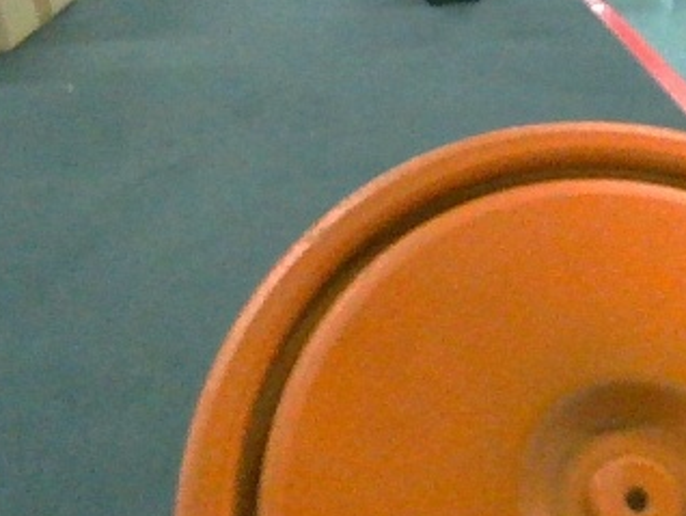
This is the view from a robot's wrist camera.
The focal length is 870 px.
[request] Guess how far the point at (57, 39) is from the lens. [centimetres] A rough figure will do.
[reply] ~116 cm.
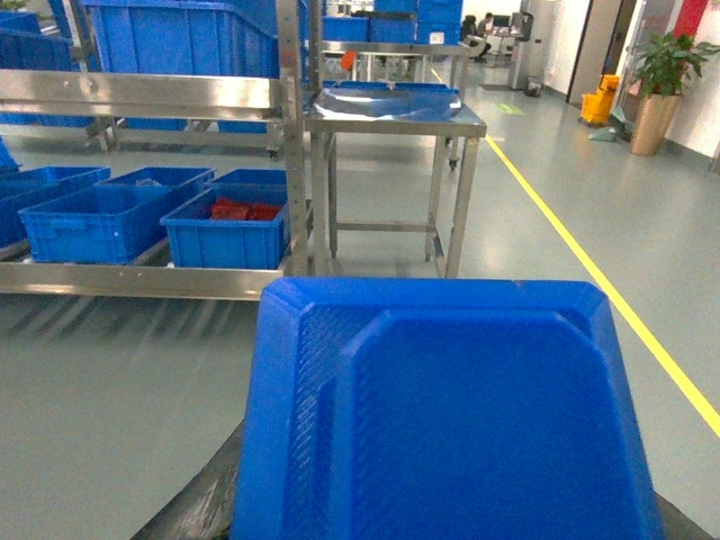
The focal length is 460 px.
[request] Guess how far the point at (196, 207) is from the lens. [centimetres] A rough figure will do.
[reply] ~160 cm.
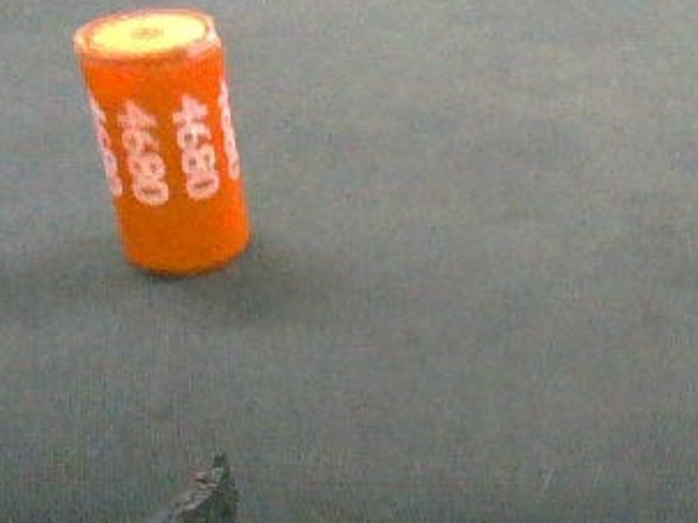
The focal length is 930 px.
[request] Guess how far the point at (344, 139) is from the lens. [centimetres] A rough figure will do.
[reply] ~46 cm.
